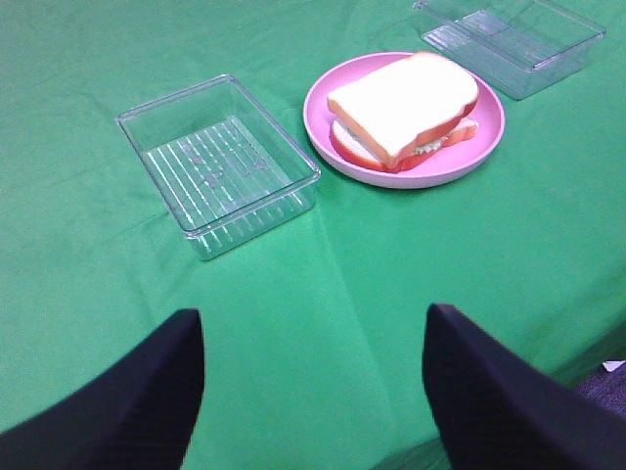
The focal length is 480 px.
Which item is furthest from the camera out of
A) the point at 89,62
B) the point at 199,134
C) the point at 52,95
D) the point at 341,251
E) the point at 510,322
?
the point at 89,62

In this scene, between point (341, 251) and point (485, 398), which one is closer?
point (485, 398)

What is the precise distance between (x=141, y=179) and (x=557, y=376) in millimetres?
424

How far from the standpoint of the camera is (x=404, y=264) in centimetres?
42.4

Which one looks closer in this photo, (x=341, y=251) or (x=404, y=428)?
(x=404, y=428)

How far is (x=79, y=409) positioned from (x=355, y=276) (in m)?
0.352

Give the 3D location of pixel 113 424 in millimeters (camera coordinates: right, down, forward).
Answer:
(-29, 31, 71)

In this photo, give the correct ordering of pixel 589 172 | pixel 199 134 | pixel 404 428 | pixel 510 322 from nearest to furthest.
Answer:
pixel 404 428 → pixel 510 322 → pixel 589 172 → pixel 199 134

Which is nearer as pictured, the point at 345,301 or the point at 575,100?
the point at 345,301

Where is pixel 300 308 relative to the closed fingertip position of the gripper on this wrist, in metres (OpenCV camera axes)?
(-0.009, 0.047, 0.279)

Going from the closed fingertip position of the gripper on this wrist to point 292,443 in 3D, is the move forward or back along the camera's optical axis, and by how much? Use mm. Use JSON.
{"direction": "forward", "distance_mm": 213}

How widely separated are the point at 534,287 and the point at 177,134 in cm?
39.4

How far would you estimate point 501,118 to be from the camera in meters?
0.500

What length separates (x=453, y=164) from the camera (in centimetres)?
49.4

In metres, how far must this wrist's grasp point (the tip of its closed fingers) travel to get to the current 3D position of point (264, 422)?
0.253

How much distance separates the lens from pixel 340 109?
498mm

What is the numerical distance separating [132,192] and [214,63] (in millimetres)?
237

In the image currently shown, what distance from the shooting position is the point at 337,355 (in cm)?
37.3

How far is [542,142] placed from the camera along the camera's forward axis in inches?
20.43

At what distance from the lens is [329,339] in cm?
38.2

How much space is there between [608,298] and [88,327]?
42.8 cm

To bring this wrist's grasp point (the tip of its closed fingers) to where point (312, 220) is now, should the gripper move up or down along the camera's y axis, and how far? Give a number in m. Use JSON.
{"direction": "up", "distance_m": 0.025}

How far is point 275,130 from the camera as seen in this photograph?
48.6 cm

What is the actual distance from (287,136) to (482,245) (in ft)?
0.683

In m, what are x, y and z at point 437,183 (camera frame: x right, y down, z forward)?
(0.123, -0.029, 0.470)

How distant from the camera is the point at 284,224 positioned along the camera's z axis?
1.504 feet

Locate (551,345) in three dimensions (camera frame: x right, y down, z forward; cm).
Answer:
(18.5, 10.1, 37.6)
